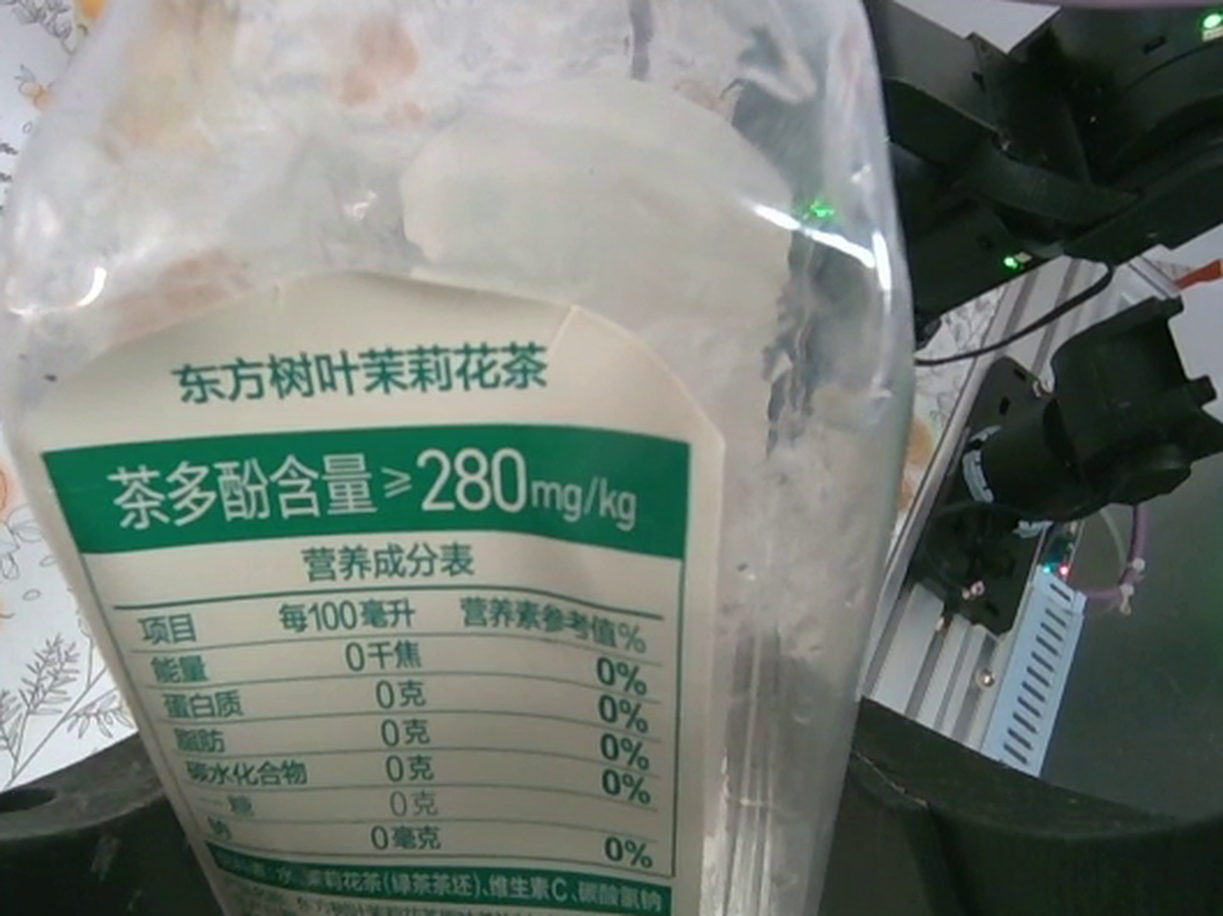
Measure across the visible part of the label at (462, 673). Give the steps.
Real size ≈ 4.4 cm
Edges: (113, 666), (708, 679)
Apparent size = √((708 − 113)² + (679 − 666)²) = 595 px
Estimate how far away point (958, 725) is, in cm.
49.5
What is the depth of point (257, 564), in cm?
6.2
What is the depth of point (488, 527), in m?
0.06
